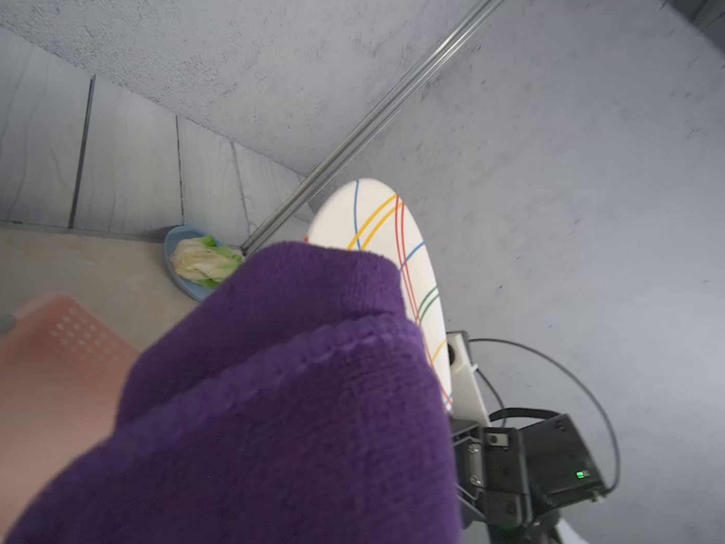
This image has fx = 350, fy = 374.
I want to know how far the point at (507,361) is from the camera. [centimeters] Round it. Maybe 74 centimeters.
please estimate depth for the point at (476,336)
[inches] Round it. Its depth is about 30 inches.
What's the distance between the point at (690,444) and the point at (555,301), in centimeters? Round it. 29 centimeters or so.
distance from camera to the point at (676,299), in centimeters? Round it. 64 centimeters.
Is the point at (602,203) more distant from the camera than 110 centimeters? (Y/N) N
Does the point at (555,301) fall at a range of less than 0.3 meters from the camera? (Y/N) N
